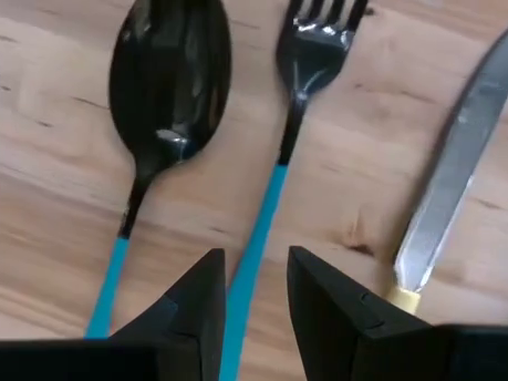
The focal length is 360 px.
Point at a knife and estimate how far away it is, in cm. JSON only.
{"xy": [473, 120], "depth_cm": 13.2}
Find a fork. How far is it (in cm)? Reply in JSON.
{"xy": [315, 39], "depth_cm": 12.5}
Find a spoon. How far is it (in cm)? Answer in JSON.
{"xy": [170, 67], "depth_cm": 11.3}
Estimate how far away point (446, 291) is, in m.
0.146
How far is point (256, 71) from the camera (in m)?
0.131
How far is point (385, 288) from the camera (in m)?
0.147
